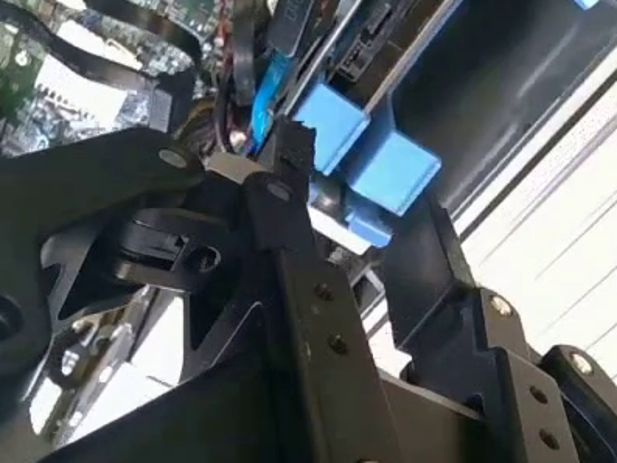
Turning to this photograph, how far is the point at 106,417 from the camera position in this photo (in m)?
0.273

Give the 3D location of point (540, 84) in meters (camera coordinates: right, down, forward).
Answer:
(0.083, -0.052, 0.214)

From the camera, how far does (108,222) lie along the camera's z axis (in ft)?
0.306

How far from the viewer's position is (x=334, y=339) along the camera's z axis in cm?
8.3

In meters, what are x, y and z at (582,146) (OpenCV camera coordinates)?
(0.169, -0.052, 0.371)

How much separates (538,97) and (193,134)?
0.152 m

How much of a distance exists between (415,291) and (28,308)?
0.085 meters

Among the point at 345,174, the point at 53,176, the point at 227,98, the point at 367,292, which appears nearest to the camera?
the point at 53,176

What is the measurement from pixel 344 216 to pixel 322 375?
153 millimetres

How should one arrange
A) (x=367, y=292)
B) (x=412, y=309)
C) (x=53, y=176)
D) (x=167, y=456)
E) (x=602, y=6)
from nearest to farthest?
(x=167, y=456) < (x=53, y=176) < (x=412, y=309) < (x=602, y=6) < (x=367, y=292)

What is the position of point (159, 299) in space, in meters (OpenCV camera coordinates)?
(-0.062, 0.028, 0.260)

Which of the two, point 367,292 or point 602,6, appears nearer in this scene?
point 602,6

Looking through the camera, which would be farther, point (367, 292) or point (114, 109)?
point (114, 109)

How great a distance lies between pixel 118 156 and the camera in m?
0.101

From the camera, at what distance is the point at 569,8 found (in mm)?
220

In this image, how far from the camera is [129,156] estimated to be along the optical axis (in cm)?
10.3

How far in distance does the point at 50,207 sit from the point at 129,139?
0.087ft

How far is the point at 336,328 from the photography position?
84 millimetres

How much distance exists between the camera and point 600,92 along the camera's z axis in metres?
0.181

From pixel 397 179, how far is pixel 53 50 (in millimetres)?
115

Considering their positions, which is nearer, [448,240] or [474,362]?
[474,362]

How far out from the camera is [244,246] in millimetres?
105
